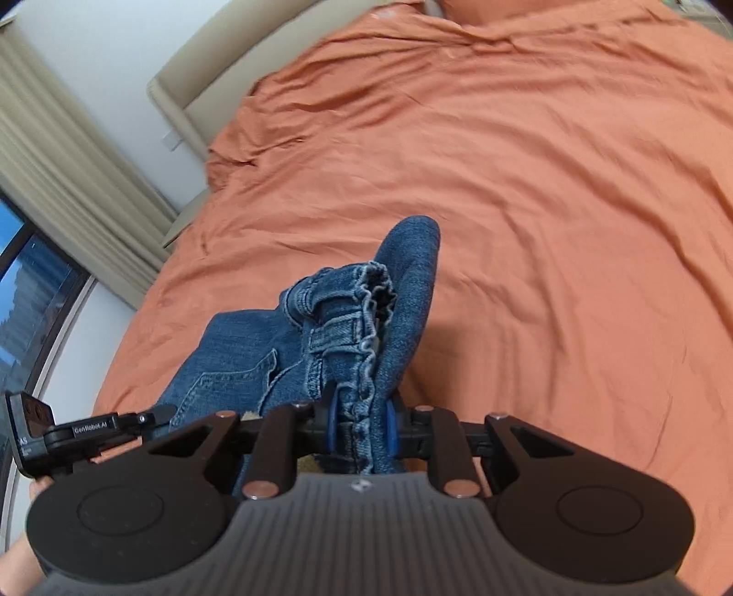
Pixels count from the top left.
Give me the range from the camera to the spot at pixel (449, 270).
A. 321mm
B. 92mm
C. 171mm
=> A
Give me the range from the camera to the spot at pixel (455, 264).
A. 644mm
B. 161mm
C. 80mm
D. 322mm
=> D
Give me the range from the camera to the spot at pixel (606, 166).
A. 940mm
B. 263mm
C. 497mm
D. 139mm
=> B
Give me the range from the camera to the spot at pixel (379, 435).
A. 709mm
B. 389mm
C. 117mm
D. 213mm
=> C
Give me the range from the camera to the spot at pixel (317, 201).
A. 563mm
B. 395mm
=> A
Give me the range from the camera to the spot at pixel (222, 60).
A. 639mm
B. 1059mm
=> B
